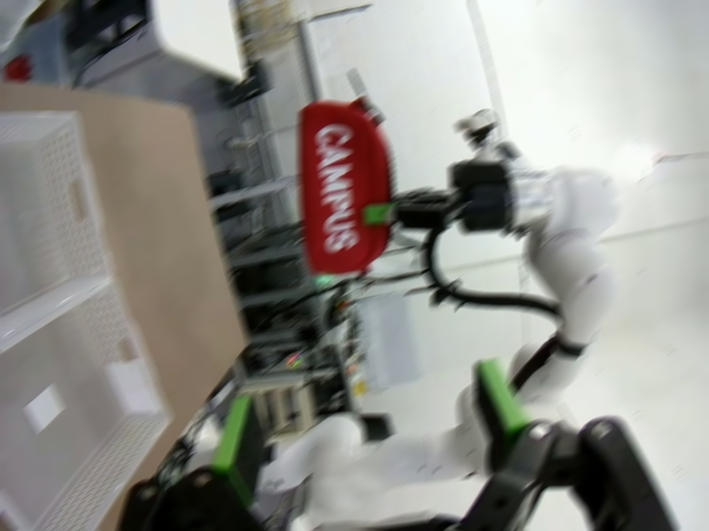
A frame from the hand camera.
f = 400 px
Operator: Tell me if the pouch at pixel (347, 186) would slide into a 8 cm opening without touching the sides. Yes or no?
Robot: no
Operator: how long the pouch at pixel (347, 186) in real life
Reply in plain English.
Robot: Around 20.2 cm, longest side.
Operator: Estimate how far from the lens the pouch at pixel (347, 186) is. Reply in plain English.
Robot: The pouch at pixel (347, 186) sits about 46.1 cm away.
